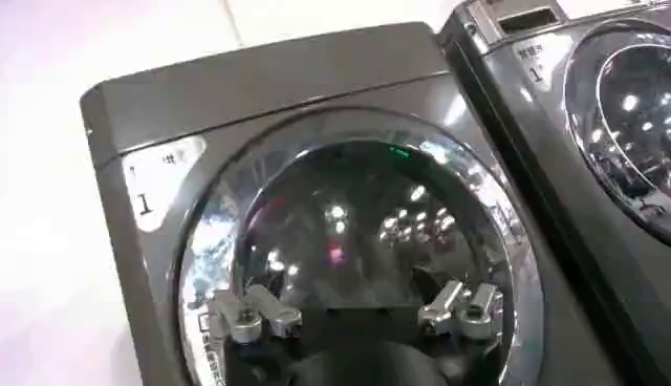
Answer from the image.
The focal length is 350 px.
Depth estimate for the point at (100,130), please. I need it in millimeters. 521 mm
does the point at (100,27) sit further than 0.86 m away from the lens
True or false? true
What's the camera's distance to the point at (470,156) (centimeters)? 57.8 cm
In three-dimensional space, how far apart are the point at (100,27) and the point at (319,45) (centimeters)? 132.8 cm
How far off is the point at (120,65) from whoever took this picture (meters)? 1.423 m
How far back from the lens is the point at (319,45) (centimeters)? 65.1 cm
